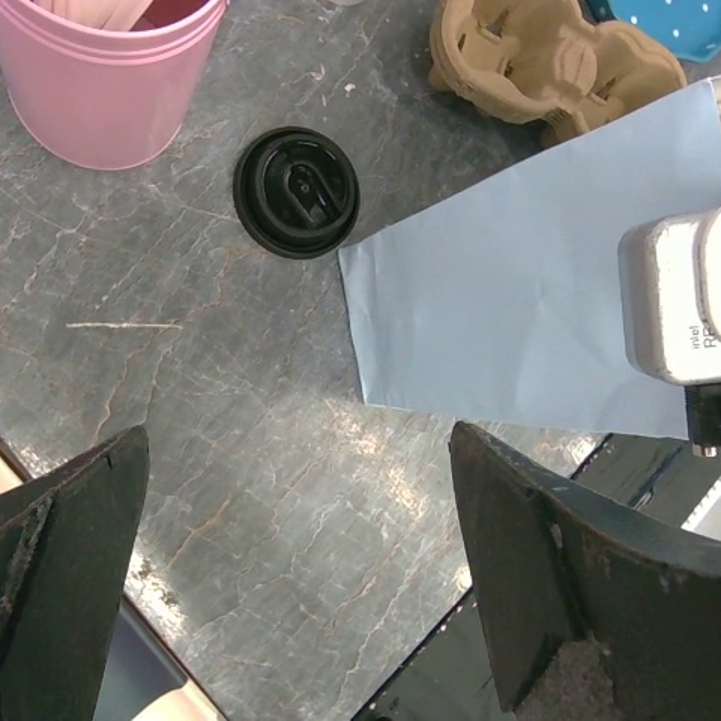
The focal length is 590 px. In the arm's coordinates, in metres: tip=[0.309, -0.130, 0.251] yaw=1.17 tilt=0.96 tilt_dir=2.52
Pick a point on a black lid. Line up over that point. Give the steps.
Black lid: at (293, 184)
Spot straight below the gripper: (190, 406)
Error right in the image ≈ 0.064 m
Error up in the image ≈ 0.147 m
Image right, in the arm's axes = (cos(yaw), sin(yaw)) = (cos(1.17), sin(1.17)) = (0.390, 0.921)
Image up, in the arm's axes = (-sin(yaw), cos(yaw)) = (-0.921, 0.390)
Move = error right × image right + error up × image up = 0.064 × (0.390, 0.921) + 0.147 × (-0.921, 0.390) = (-0.110, 0.116) m
Target = tip + move = (0.309, -0.130) + (-0.110, 0.116) = (0.199, -0.014) m
Distance to move = √((-0.110)² + 0.116²) = 0.160 m
Lined up before moving (within 0.02 m)? 0.160 ≥ 0.02, so no
